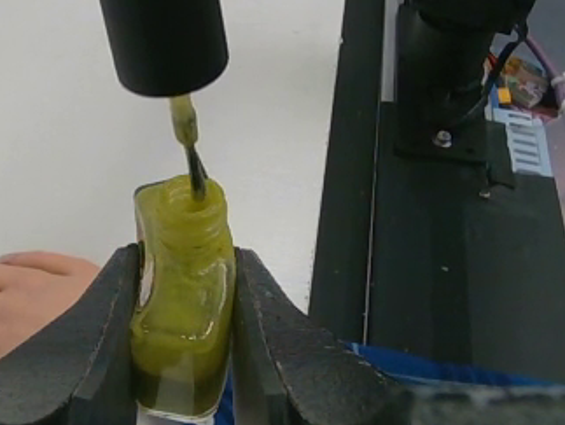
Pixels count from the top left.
Q: depth check: the spot at pixel (x=287, y=312) beyond the spot at pixel (x=296, y=55)?
[A] Yes
[B] No
A: B
Q: Depth estimate for the spot at pixel (x=497, y=277), please.
[A] 18.5 inches
[B] 34.8 inches
A: A
Q: From where this photo was taken, how far away is the spot at pixel (x=455, y=146)?
[A] 21.3 inches
[B] 14.5 inches
[C] 9.9 inches
A: A
Q: What's the camera's distance to the spot at pixel (x=161, y=264)?
[A] 4.7 inches
[B] 2.2 inches
A: A
Q: Give me the depth of the spot at pixel (x=13, y=95).
[A] 12.5 inches
[B] 36.3 inches
[C] 21.3 inches
[D] 7.3 inches
A: C
